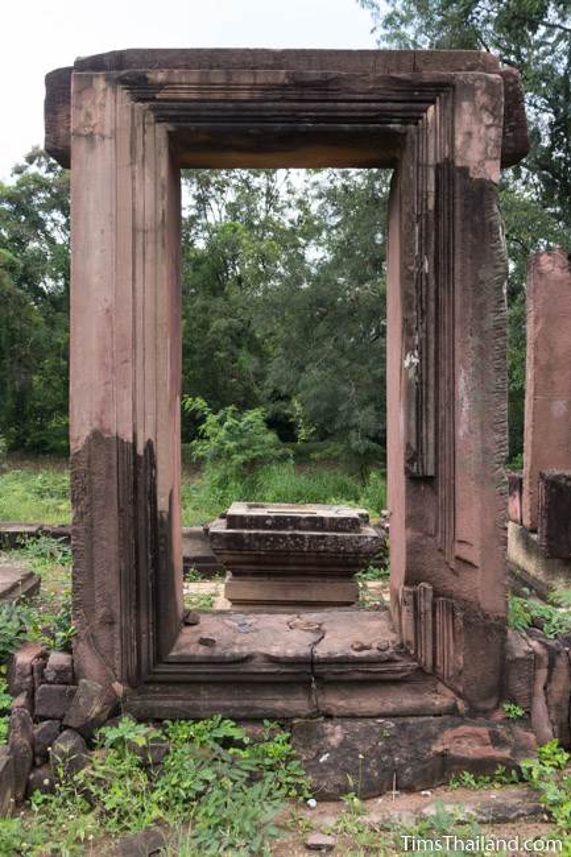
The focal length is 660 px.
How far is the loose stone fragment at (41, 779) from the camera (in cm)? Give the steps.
Edges: (43, 765), (43, 793)
True span ≈ 10.4 cm
Span in the image = 793 − 765 = 28 px
Distance from the camera = focal length × true span / span in the image = 660 × 10.4 / 28 = 245.1 cm
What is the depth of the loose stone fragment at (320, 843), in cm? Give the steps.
Edges: (305, 839), (335, 845)
True span ≈ 10.0 cm
Span in the image = √((335 − 305)² + (845 − 839)²) = 31 px
Distance from the camera = focal length × true span / span in the image = 660 × 10.0 / 31 = 212.9 cm
